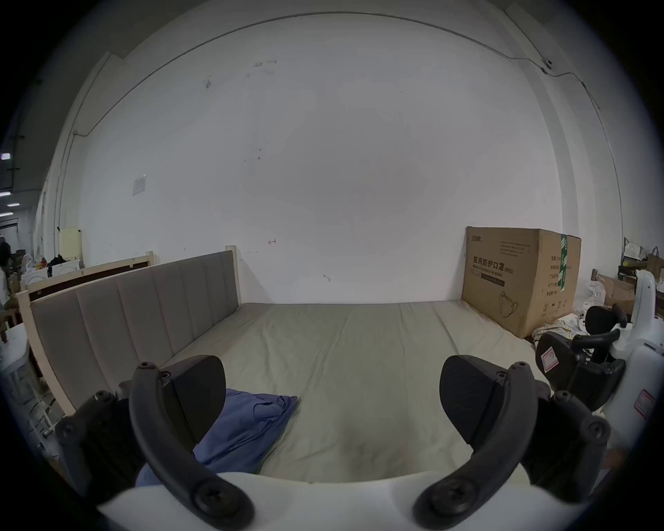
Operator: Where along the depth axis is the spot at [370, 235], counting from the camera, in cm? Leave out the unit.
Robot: 112.9
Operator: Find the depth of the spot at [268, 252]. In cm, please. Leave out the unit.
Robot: 116.6
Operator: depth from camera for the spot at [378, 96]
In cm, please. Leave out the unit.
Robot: 96.3
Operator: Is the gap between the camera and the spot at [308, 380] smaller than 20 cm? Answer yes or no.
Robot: no
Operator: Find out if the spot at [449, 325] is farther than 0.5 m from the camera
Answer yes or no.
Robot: yes
